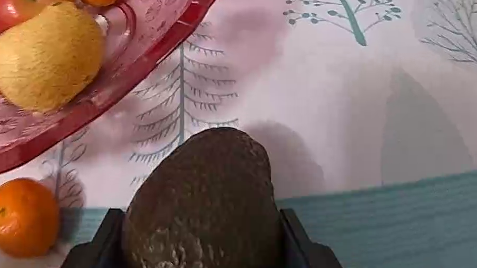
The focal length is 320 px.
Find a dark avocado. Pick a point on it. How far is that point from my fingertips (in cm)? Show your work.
Where the fingertips would meet: pixel (202, 219), depth ≈ 12.9 cm
Dark avocado: pixel (204, 242), depth ≈ 8.4 cm
Ahead = object depth − fingertip depth = 8.4 − 12.9 = -4.5 cm
Right of the fingertips ≈ 0.0 cm
Down from the fingertips ≈ -0.6 cm
Straight-line distance = √(ahead² + right² + down²) = √((-4.5)² + 0.0² + (-0.6)²) = 4.5 cm
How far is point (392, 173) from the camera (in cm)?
14.0
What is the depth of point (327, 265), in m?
0.08
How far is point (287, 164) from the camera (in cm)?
15.7
